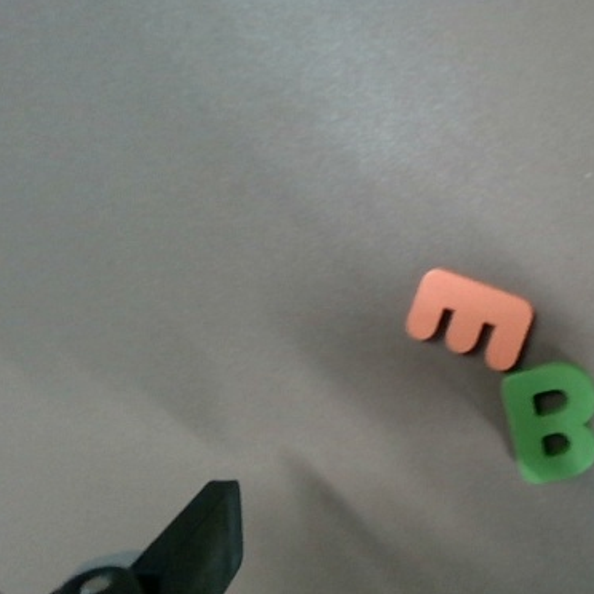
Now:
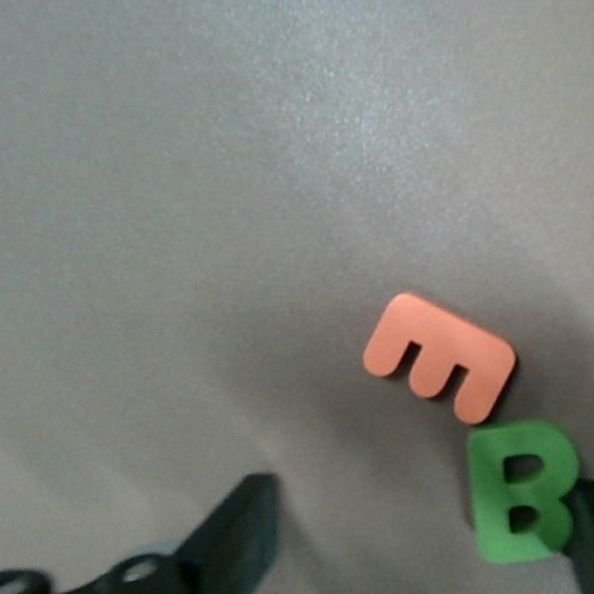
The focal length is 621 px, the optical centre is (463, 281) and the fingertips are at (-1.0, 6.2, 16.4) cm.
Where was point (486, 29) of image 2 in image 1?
[475, 40]
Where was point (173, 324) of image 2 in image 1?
[246, 319]
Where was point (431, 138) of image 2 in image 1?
[440, 137]
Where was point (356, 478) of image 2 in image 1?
[412, 425]
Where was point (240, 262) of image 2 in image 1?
[295, 261]
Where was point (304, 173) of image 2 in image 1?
[338, 180]
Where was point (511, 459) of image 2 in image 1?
[540, 395]
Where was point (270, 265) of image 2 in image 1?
[321, 260]
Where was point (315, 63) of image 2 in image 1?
[335, 87]
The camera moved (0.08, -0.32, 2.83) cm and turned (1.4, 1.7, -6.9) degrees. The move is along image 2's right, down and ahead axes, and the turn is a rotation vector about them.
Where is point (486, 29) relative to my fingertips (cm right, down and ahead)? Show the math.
Same point in image 1: (475, 40)
Lens distortion: small
Without the rotation = (475, 40) rotated by (-1.4, -1.7, 6.9) degrees = (484, 59)
Disparity in y = 59 − 29 = 30 px
Pixels from centre = 59 − 281 = -222 px
Depth = (focal length × move down − pixels from centre × move ahead) ÷ disparity = (621 × (-0.32) − (-222) × 2.83) ÷ 30 = (-198.72 − (-628.26)) ÷ 30 = 429.54 ÷ 30 = 14.3 cm
Right of the camera = (x − centre x) × depth ÷ focal length = (486 − 463) × 14.3 ÷ 621 = 0.5 cm
Down from the camera = (y − centre y) × depth ÷ focal length = (29 − 281) × 14.3 ÷ 621 = -5.8 cm
From the fingertips = (right, down, depth) − fingertips = (0.5, -5.8, 14.3) − (-1.0, 6.2, 16.4) = (1.5, -12.0, -2.1) cm
Between the fingers? no
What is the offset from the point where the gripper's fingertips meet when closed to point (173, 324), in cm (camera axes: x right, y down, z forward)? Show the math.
Same point in image 1: (246, 319)
Lens distortion: small
Without the rotation = (246, 319) rotated by (-1.4, -1.7, 6.9) degrees = (221, 307)
Disparity in x = 221 − 173 = 48 px
Pixels from centre = 221 − 463 = -242 px
Depth = (focal length × move right − pixels from centre × move ahead) ÷ disparity = (621 × 0.08 − (-242) × 2.83) ÷ 48 = (49.68 − (-684.86)) ÷ 48 = 734.54 ÷ 48 = 15.3 cm
Right of the camera = (x − centre x) × depth ÷ focal length = (173 − 463) × 15.3 ÷ 621 = -7.1 cm
Down from the camera = (y − centre y) × depth ÷ focal length = (324 − 281) × 15.3 ÷ 621 = 1.1 cm
From the fingertips = (right, down, depth) − fingertips = (-7.1, 1.1, 15.3) − (-1.0, 6.2, 16.4) = (-6.1, -5.1, -1.1) cm
Between the fingers? no
